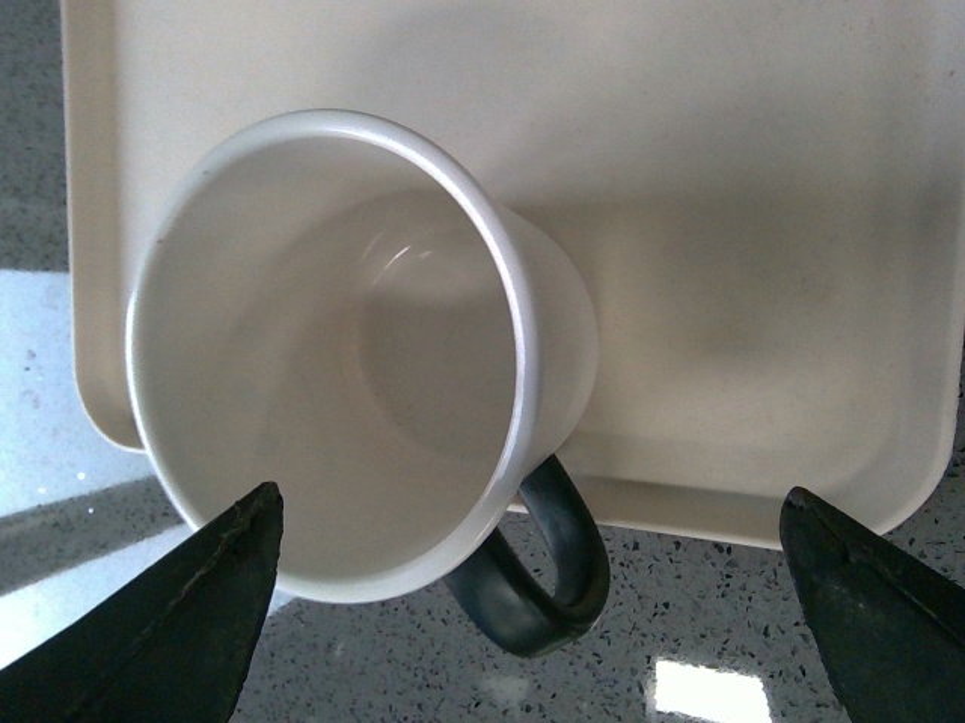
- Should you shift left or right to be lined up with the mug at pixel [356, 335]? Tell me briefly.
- Left, I think.
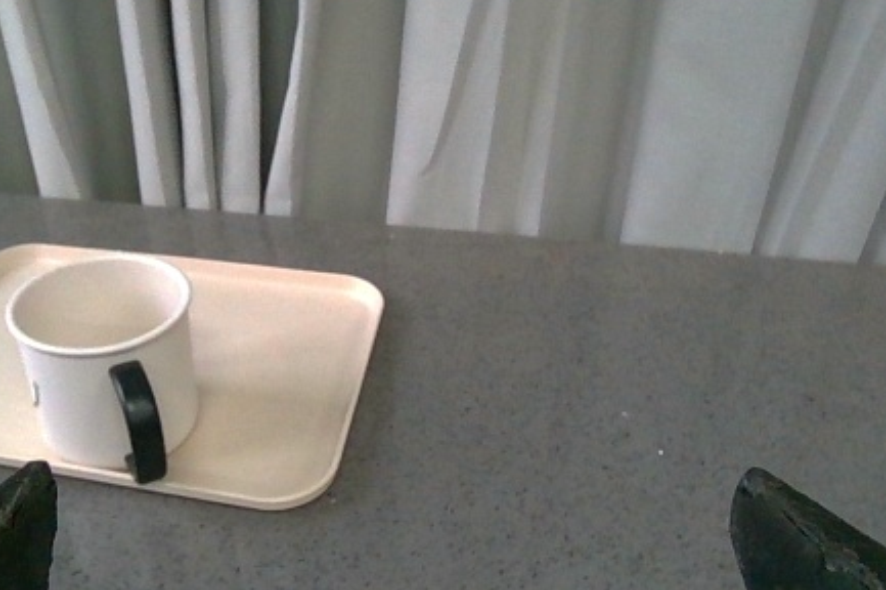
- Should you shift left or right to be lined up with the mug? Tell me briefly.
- Left, I think.
